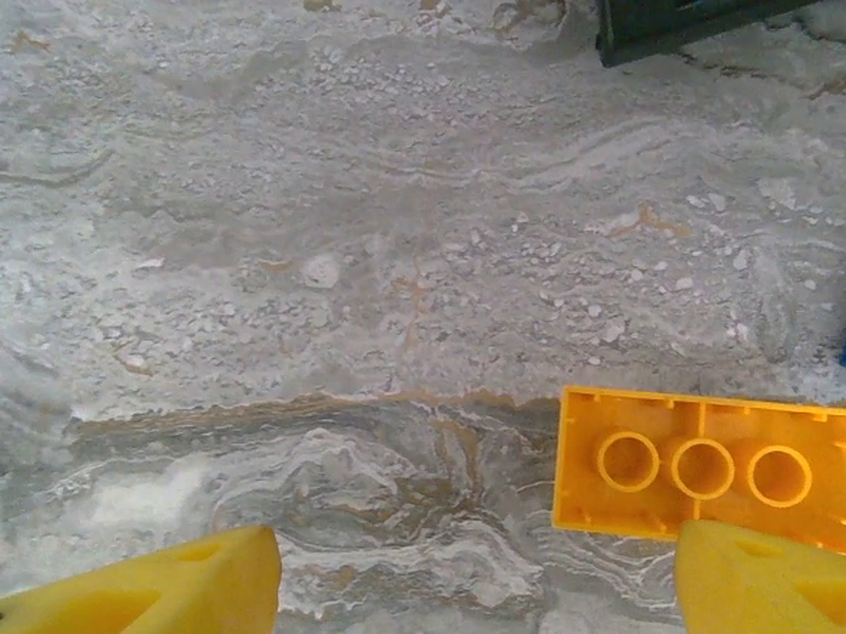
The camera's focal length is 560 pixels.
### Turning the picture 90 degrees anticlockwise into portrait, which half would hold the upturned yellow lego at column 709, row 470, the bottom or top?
top

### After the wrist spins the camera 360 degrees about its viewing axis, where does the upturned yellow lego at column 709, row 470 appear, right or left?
right

